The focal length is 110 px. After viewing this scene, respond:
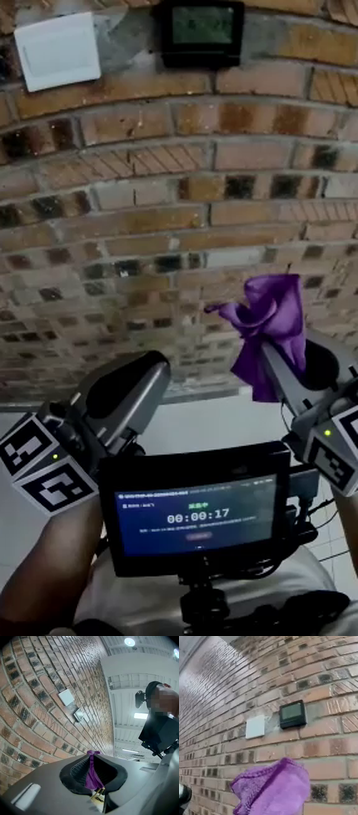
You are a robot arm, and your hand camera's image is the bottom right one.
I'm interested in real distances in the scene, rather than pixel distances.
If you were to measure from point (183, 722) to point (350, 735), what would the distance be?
1491 millimetres

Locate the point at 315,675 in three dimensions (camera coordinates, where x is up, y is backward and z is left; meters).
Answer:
(0.193, -0.423, -0.171)

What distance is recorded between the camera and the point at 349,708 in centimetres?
31.2

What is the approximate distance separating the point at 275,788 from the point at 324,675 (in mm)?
437

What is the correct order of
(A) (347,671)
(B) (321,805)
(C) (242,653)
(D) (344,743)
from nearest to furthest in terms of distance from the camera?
1. (B) (321,805)
2. (D) (344,743)
3. (A) (347,671)
4. (C) (242,653)

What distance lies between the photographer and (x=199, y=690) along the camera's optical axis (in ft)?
3.722

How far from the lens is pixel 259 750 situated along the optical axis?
42.3 cm

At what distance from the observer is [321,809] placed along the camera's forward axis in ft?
0.779

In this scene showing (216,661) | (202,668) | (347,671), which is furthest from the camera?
(202,668)

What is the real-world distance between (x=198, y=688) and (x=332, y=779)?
4.758 feet

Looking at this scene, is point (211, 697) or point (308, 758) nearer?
point (308, 758)

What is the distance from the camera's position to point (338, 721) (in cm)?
31.5

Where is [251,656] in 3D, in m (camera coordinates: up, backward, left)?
(0.462, -0.740, 0.104)

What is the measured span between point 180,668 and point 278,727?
590.7 centimetres

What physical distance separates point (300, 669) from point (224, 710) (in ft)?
1.513

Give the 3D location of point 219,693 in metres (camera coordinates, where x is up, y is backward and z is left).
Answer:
(0.235, -0.794, 0.339)

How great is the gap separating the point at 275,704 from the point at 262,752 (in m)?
0.195

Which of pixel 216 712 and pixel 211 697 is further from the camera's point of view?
pixel 211 697

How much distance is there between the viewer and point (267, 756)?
395 millimetres

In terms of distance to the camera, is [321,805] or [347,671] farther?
[347,671]

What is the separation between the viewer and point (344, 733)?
0.292 meters

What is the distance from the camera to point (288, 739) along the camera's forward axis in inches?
14.86

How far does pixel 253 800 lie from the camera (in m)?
0.081
